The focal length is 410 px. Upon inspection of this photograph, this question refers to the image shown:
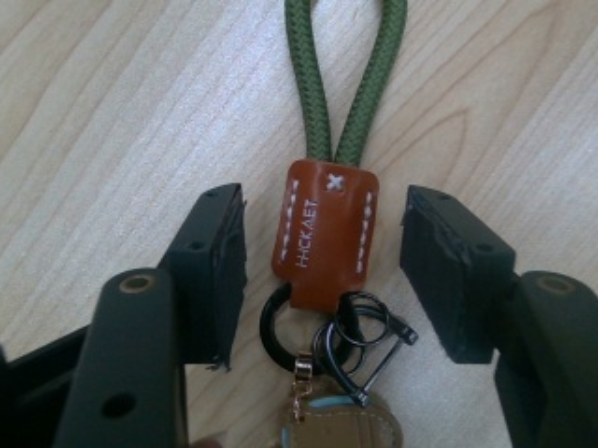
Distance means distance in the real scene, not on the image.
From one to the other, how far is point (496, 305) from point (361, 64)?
7.6 cm

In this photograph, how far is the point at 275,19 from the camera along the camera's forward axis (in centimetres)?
11.6

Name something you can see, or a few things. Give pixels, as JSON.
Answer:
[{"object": "woven green cord", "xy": [370, 90]}]

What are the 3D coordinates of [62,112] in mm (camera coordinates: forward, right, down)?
(117, -69, -32)

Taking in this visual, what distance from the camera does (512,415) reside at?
0.233ft

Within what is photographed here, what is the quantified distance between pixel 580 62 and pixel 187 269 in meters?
0.122

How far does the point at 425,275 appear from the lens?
9.2cm

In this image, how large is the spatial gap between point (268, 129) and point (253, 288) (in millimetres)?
46

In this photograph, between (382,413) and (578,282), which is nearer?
(578,282)

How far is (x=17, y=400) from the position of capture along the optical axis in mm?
62

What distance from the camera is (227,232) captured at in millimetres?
87

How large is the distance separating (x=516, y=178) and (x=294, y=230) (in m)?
0.067

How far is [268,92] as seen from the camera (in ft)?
0.383

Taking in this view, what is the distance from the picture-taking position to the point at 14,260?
0.393 feet

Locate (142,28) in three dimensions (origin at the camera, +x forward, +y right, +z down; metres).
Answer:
(0.116, -0.045, -0.056)

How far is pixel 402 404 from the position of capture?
12.1cm

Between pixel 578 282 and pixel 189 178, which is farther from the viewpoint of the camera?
pixel 189 178

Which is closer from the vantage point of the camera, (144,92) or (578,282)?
(578,282)
